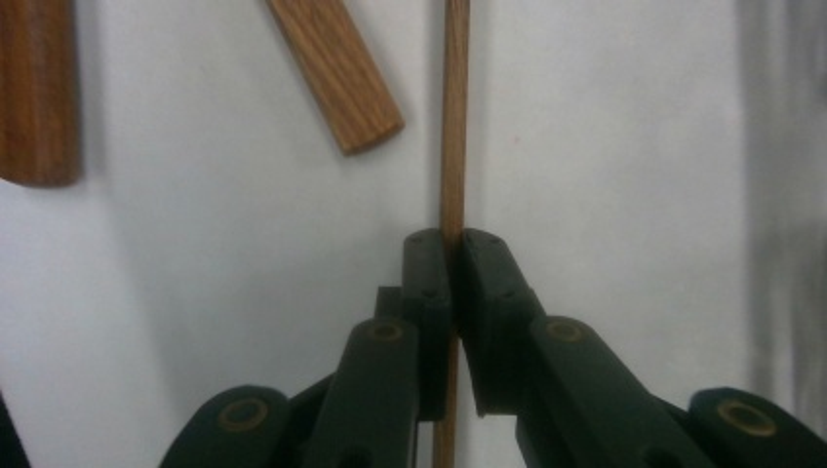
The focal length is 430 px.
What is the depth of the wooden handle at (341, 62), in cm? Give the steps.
Physical size ~ 1.5 cm
Opposite edges: (306, 81), (365, 50)
Size in pixels = sqrt((365 - 306)**2 + (81 - 50)**2) = 67 px
Distance from the camera = focal length * physical size / size in pixels = 430 * 1.5 / 67 = 9.6 cm
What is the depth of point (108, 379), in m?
0.12
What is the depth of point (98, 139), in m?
0.11
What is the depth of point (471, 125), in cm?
10.9
